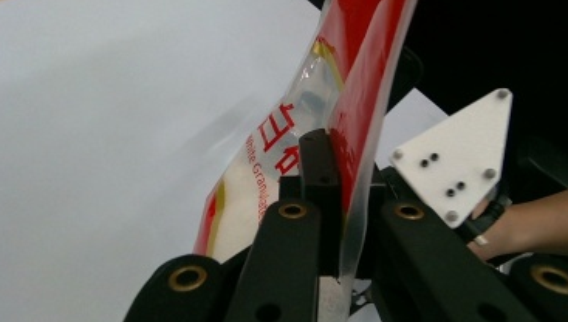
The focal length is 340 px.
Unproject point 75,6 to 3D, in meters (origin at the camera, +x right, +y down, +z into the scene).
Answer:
(-0.218, -0.161, 0.352)

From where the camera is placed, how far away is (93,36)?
0.34 metres

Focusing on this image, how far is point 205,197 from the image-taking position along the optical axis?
307mm

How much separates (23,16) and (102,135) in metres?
0.15

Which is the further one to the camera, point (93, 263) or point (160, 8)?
point (160, 8)

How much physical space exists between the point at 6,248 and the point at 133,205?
8.1 centimetres

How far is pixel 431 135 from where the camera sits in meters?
0.20

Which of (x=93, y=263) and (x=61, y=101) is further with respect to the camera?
(x=61, y=101)

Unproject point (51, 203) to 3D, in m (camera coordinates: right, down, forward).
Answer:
(-0.170, 0.031, 0.252)

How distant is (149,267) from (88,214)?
0.06m

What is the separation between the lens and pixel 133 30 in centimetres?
36.9

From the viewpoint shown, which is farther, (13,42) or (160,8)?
(160,8)

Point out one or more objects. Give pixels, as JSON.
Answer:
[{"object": "pouch", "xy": [355, 84]}]

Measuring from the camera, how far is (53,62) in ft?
1.02

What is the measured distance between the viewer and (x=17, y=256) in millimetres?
228

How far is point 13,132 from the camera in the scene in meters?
0.27

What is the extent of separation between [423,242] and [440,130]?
150mm

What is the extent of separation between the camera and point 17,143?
262 millimetres
